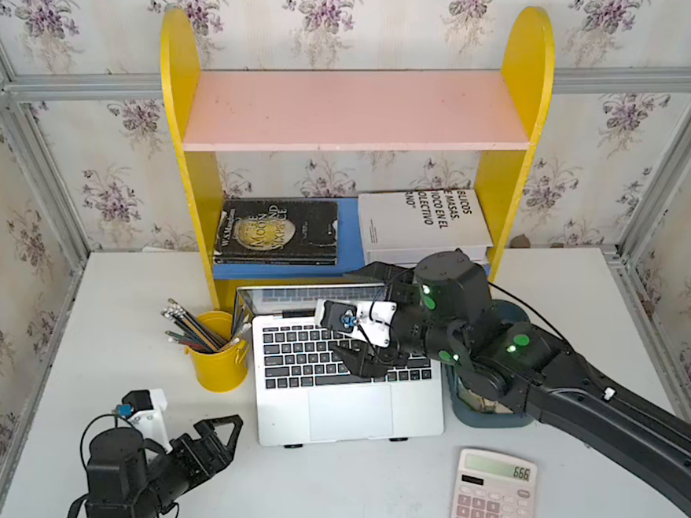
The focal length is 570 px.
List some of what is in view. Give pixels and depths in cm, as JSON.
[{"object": "pink calculator", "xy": [491, 508], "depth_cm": 85.9}, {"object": "yellow pencil cup", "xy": [225, 369], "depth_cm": 96.4}, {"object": "pencils bundle in cup", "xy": [187, 331], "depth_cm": 93.8}, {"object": "black book", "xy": [304, 233], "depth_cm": 103.6}, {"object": "black laptop stand", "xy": [292, 446], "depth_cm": 93.0}]
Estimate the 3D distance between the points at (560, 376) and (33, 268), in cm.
97.5
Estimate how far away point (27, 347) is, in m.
1.079
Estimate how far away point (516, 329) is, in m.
0.593
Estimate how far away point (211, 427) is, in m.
0.730
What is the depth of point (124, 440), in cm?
63.5
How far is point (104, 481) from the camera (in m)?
0.601
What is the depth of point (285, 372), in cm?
93.1
